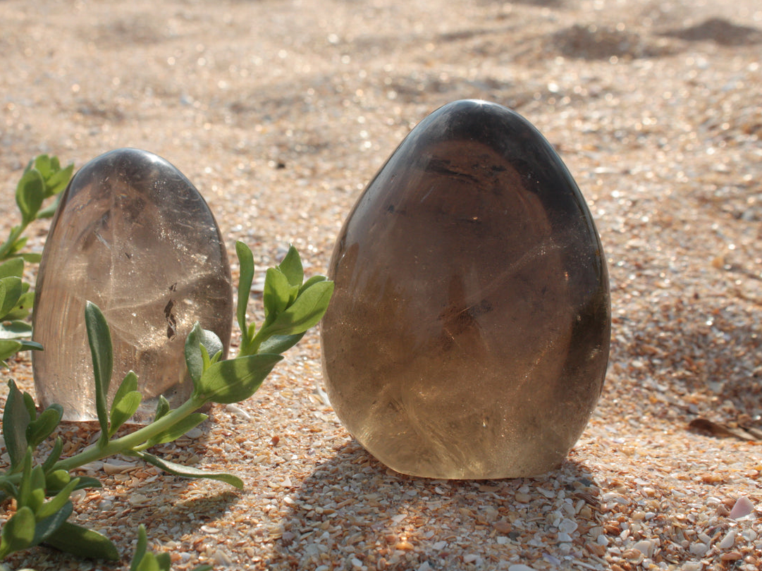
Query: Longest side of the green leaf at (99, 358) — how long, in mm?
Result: Roughly 26 mm
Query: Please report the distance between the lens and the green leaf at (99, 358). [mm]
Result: Roughly 264 mm
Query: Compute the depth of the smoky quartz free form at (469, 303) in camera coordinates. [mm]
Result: Roughly 284 mm
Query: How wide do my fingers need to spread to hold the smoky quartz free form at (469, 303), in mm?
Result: Roughly 60 mm
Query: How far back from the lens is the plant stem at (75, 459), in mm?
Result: Roughly 259 mm
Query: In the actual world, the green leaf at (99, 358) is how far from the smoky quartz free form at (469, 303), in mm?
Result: Roughly 81 mm
